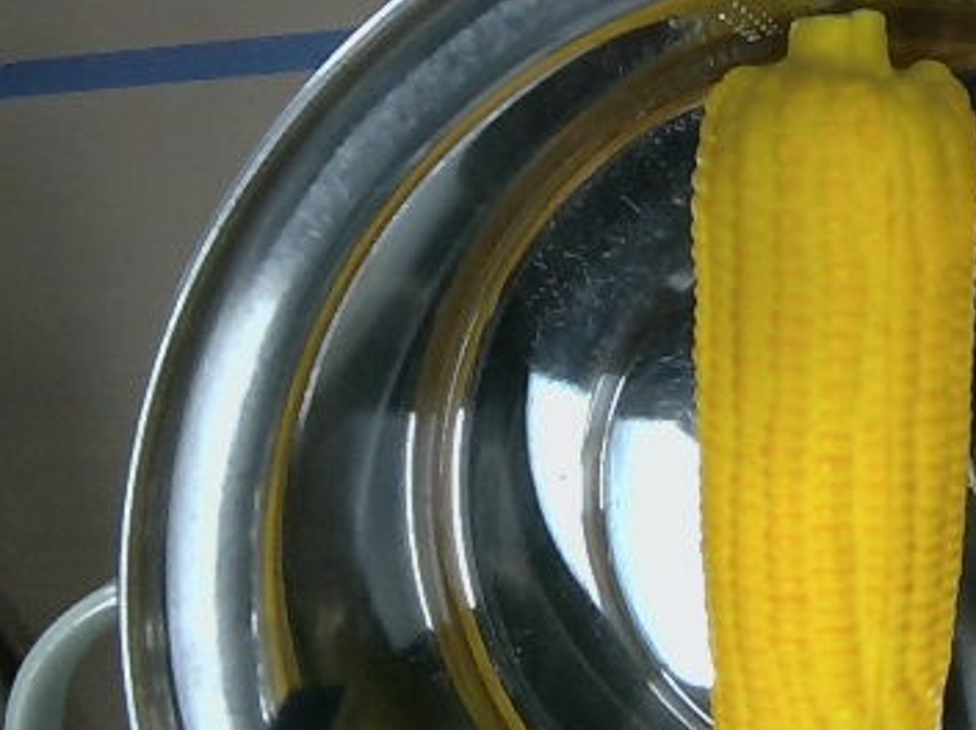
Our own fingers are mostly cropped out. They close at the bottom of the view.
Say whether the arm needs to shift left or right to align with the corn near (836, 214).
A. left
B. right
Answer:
B
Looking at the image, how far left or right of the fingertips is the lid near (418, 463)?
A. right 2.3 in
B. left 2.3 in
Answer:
B
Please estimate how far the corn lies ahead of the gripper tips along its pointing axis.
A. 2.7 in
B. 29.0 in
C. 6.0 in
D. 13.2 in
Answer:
A
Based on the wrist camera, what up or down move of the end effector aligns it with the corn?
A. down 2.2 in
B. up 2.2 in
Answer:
B
